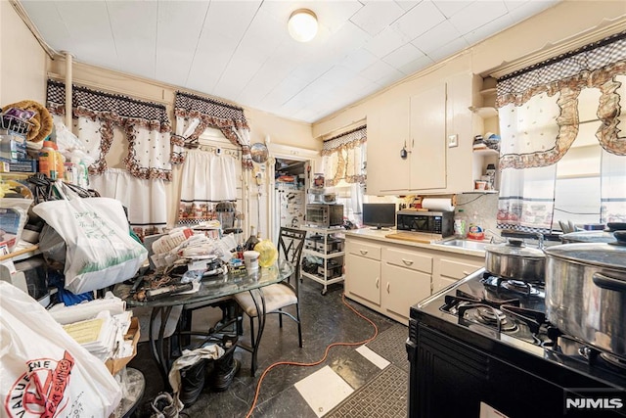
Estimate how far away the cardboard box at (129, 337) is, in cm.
81.1
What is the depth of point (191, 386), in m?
1.321
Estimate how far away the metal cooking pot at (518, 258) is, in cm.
93.2
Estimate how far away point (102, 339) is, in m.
0.750
